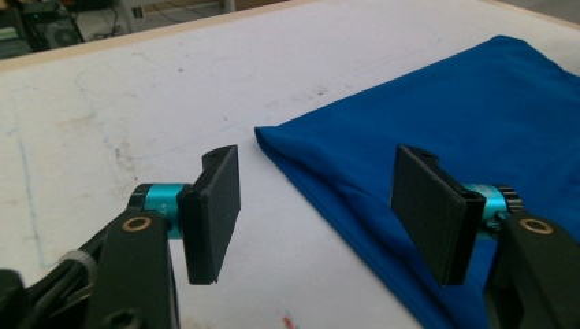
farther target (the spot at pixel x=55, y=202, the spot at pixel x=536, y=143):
The spot at pixel x=536, y=143.
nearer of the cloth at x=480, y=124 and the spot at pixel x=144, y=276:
The spot at pixel x=144, y=276.
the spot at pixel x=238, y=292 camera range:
15.5 cm.
